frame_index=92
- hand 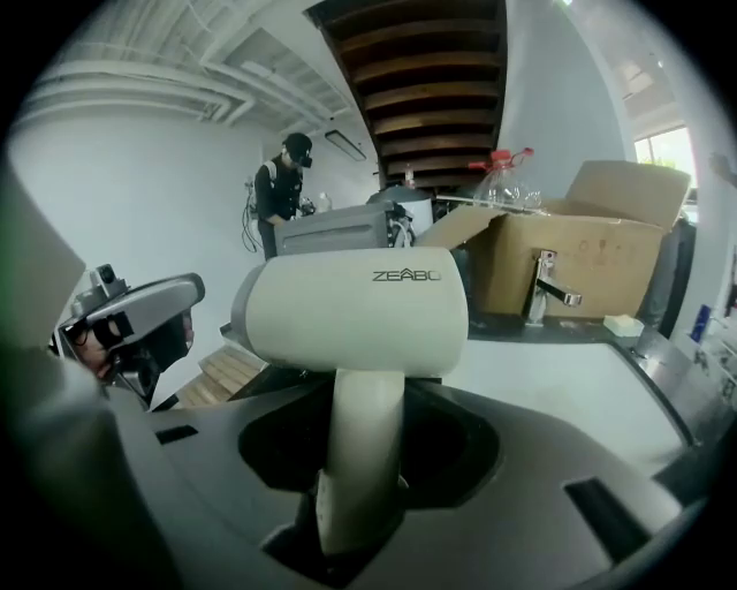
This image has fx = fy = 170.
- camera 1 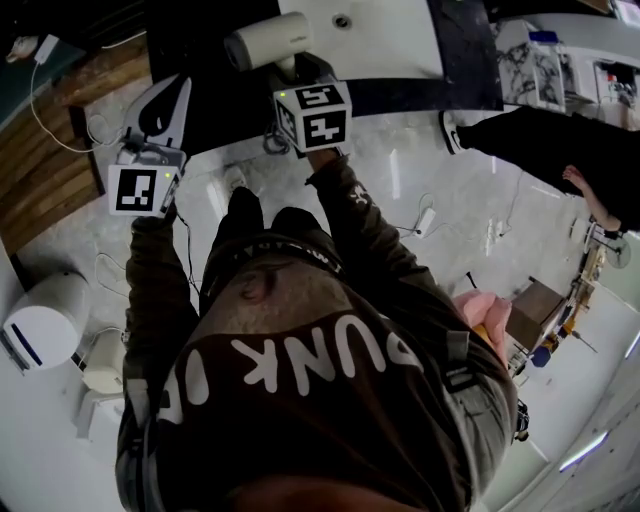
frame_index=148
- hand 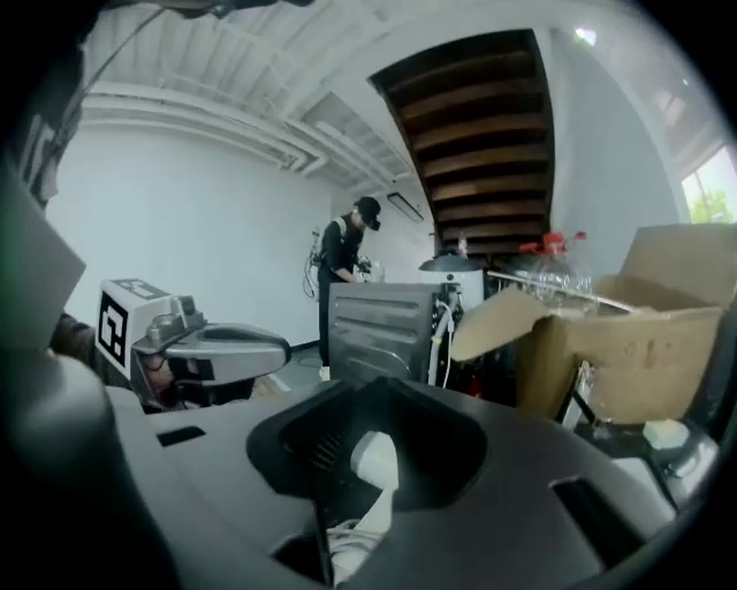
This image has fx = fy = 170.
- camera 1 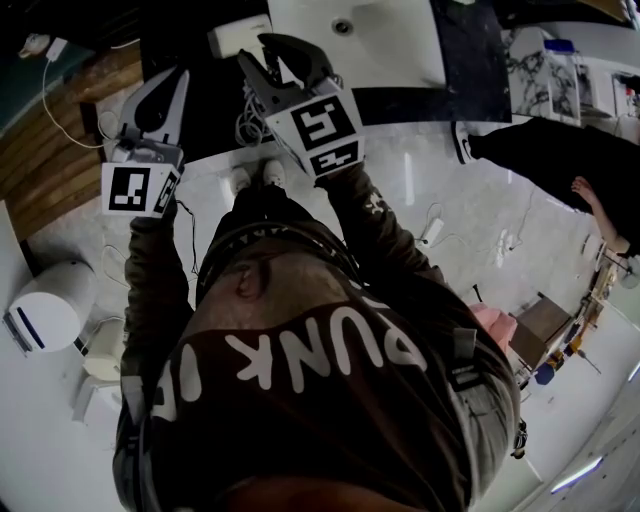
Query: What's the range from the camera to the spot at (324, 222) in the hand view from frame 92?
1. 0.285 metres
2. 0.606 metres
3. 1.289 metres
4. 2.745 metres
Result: 2
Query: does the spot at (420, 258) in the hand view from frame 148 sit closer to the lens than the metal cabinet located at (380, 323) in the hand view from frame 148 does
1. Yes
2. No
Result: 2
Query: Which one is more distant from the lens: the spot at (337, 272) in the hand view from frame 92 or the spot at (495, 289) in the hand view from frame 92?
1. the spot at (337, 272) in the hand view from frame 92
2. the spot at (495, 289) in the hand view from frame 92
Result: 2
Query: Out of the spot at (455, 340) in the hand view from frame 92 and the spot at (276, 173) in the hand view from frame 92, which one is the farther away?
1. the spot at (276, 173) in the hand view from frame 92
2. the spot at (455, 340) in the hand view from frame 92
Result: 1
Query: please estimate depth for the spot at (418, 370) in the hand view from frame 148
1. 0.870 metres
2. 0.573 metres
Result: 2
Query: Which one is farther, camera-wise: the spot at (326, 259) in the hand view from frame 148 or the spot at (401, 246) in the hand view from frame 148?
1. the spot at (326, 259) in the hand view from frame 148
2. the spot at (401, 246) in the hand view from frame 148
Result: 2
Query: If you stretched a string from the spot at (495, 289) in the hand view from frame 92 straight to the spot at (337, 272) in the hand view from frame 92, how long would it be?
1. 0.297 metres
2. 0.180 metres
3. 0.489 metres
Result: 3
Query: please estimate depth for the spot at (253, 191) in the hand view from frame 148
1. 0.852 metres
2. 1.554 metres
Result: 2
